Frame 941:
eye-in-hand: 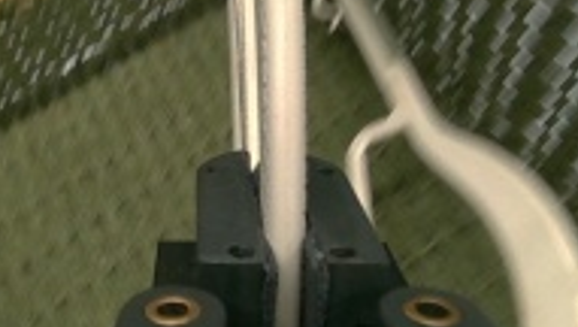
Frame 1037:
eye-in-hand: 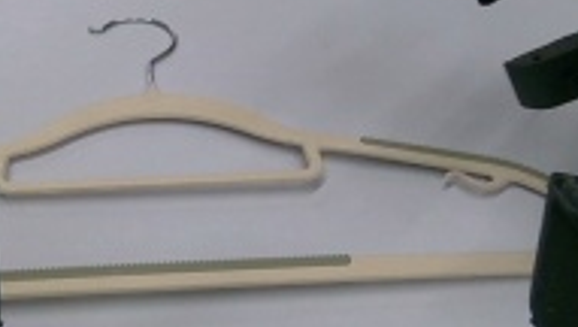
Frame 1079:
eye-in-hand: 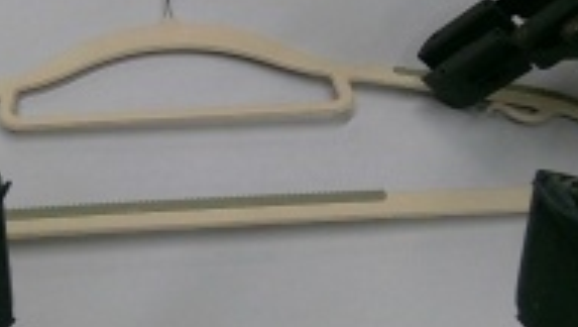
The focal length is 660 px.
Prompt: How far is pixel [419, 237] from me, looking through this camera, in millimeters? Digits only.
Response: 257

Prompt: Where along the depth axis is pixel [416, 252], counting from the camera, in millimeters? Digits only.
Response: 252

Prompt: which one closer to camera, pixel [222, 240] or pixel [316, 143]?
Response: pixel [222, 240]

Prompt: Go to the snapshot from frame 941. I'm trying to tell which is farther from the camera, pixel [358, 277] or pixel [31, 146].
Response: pixel [31, 146]

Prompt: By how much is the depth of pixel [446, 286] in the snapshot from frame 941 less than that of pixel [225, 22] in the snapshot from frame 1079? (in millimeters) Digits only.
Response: 61

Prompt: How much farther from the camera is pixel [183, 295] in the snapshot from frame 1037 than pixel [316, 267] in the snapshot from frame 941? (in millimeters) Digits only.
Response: 178

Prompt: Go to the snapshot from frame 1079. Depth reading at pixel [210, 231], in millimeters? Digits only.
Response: 245

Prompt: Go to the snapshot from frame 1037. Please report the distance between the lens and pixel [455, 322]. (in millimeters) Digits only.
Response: 272

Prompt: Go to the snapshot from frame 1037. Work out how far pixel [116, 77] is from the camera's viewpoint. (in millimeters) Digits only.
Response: 357

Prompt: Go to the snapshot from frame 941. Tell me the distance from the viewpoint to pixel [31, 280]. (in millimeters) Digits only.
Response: 287

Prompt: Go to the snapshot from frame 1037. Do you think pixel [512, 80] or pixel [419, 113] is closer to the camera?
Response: pixel [512, 80]

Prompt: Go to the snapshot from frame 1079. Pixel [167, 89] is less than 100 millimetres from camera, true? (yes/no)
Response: No

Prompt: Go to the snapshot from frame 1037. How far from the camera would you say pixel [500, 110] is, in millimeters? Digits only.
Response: 383

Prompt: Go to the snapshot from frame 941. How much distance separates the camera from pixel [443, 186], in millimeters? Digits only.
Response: 296

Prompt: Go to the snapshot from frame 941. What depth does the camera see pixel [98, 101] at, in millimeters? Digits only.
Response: 334

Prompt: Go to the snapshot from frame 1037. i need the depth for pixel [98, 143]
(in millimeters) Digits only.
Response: 316

